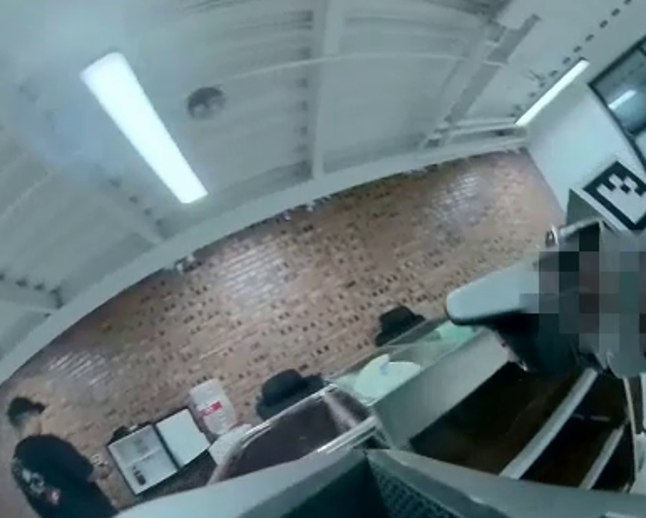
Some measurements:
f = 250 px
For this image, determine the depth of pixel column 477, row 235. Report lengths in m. Somewhere near 3.63 m.
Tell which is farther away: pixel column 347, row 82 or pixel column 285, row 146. Pixel column 285, row 146, by depth.
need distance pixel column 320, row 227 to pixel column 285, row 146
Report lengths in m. I'd say 1.22 m.
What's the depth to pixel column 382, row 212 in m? Maybe 3.69 m.
